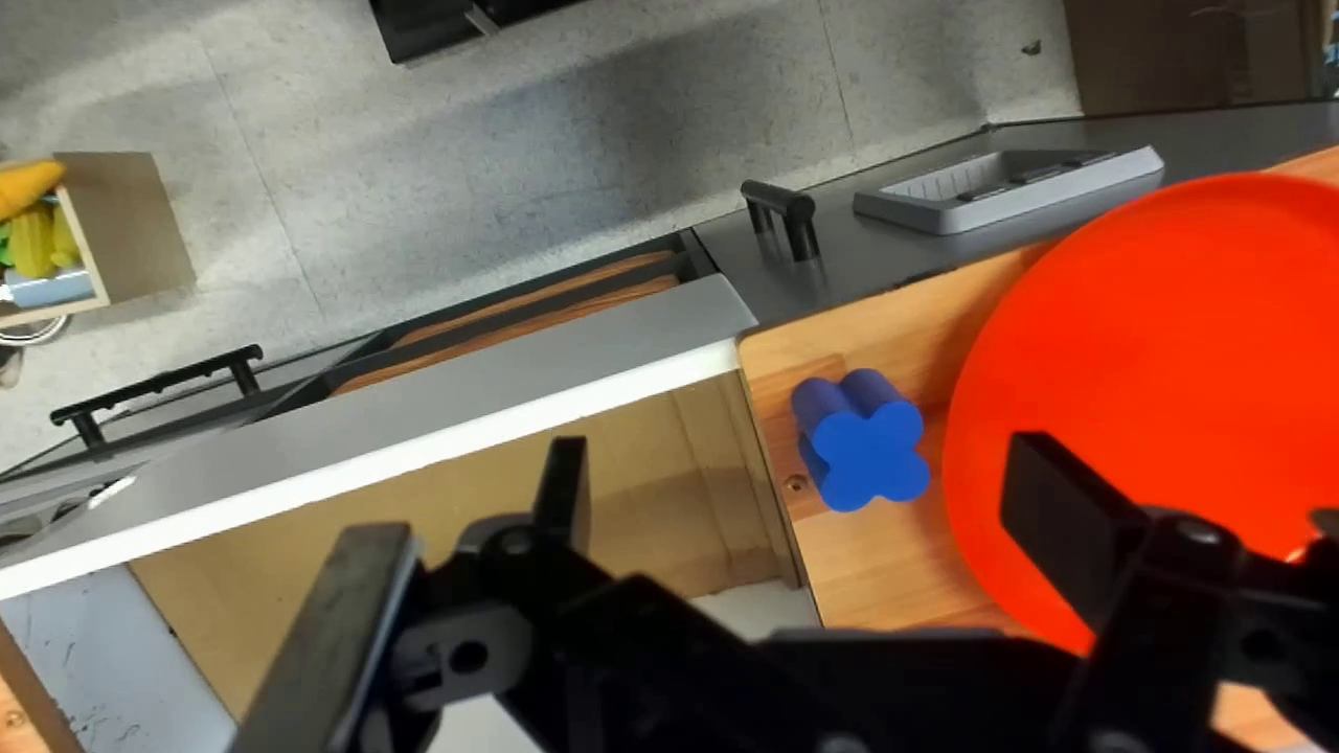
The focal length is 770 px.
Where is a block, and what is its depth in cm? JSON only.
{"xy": [869, 450], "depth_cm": 26.2}
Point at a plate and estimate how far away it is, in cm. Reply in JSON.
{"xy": [1182, 346], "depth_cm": 29.7}
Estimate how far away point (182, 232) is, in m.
0.873
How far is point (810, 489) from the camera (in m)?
0.303
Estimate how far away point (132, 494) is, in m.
0.410
